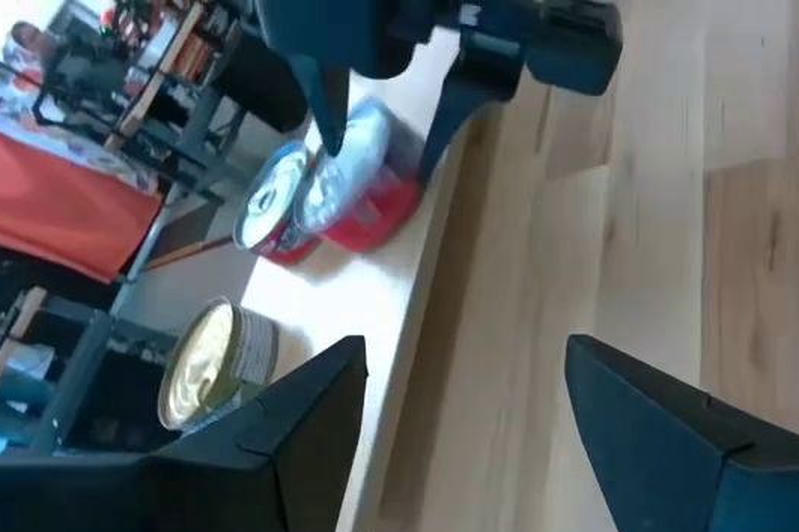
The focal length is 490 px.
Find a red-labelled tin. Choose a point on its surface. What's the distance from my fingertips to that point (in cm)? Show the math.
Where the fingertips would meet: pixel (472, 360), depth: about 11.0 cm
Red-labelled tin: pixel (268, 233), depth: about 31.9 cm
Forward = object depth - fingertip depth = 31.9 - 11.0 = 20.9 cm
Right of the fingertips: about -11.4 cm
Down from the fingertips: about -4.6 cm
Distance = sqrt(forward^2 + right^2 + down^2) = sqrt(20.9^2 + (-11.4)^2 + (-4.6)^2) = 24.2 cm
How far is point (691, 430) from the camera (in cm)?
6.4
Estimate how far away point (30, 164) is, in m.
3.716
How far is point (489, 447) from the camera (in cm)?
22.6
